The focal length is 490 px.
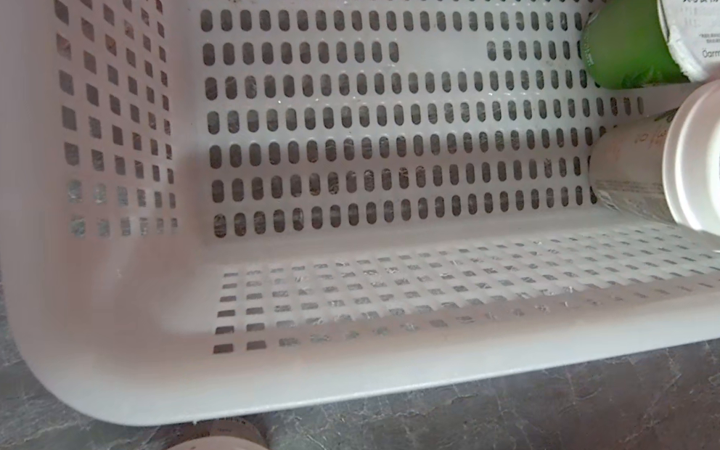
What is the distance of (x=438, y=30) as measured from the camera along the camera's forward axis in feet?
0.866

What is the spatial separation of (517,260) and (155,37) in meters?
0.191

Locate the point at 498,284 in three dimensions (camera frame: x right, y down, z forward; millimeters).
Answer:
(58, 23, 205)

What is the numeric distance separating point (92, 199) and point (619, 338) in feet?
0.599

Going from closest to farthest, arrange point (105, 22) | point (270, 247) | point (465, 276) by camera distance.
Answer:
point (105, 22), point (465, 276), point (270, 247)

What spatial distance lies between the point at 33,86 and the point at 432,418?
22.8 centimetres

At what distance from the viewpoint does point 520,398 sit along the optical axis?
0.278 metres

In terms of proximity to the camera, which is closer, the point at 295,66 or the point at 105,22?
the point at 105,22

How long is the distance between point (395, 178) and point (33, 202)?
165mm

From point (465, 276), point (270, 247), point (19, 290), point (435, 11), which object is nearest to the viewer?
point (19, 290)

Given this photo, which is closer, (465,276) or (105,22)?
(105,22)

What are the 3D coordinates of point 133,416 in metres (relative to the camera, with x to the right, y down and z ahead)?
(-0.063, 0.049, 0.138)

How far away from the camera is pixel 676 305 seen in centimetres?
18.0

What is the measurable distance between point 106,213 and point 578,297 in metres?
0.174

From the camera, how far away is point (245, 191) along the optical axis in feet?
0.795

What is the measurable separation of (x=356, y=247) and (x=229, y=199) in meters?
0.067

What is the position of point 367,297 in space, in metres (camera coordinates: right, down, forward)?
(0.003, 0.027, 0.196)

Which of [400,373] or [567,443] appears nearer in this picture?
[400,373]

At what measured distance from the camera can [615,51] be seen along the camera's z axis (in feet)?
0.820

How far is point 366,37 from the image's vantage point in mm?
255

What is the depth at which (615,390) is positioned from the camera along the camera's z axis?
0.956 ft

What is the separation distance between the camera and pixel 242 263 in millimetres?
238

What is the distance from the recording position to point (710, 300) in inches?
7.25
